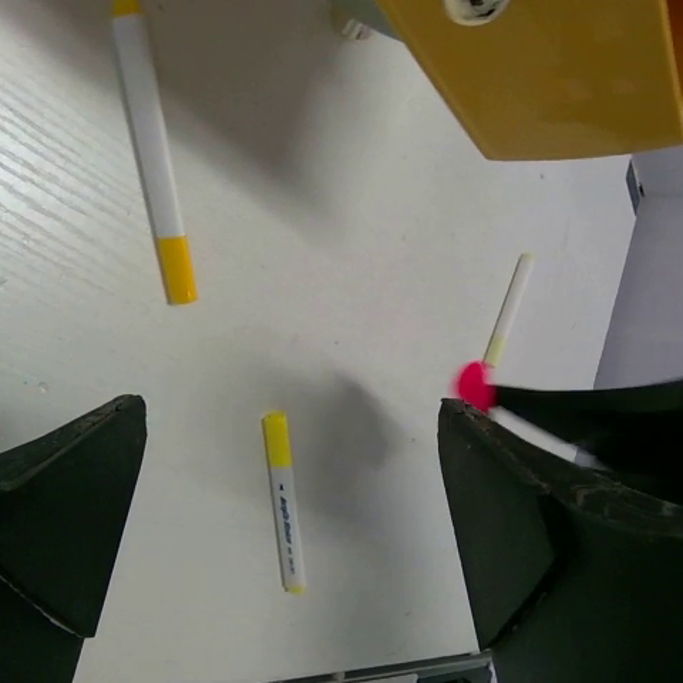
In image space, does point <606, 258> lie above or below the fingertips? above
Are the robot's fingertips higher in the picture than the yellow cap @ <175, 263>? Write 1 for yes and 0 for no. 0
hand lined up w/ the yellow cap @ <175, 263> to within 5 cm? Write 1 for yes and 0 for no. 0
